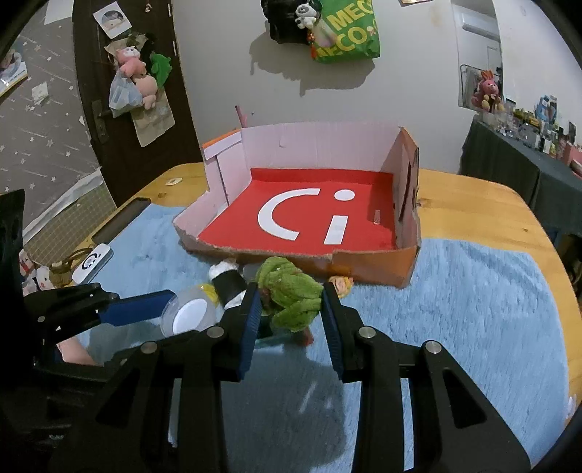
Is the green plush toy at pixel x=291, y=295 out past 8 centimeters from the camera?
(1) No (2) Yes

(2) Yes

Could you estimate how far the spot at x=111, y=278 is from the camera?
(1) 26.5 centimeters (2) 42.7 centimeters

(1) 26.5 centimeters

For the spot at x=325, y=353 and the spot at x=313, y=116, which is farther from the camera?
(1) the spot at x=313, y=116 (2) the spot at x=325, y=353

(1) the spot at x=313, y=116

